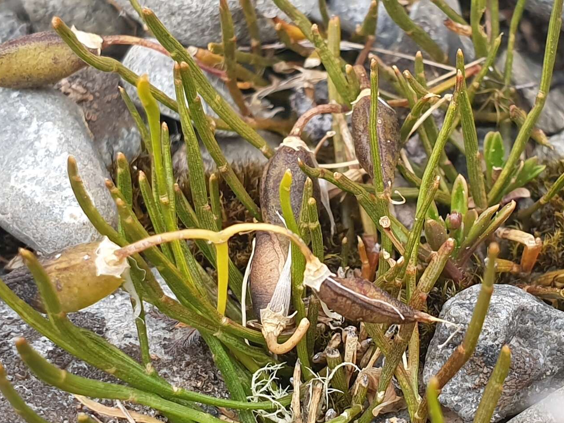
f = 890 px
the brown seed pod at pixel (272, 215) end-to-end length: 2 cm
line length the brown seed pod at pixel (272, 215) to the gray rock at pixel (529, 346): 3 cm
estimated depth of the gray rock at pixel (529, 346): 10 cm
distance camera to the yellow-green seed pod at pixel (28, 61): 11 cm
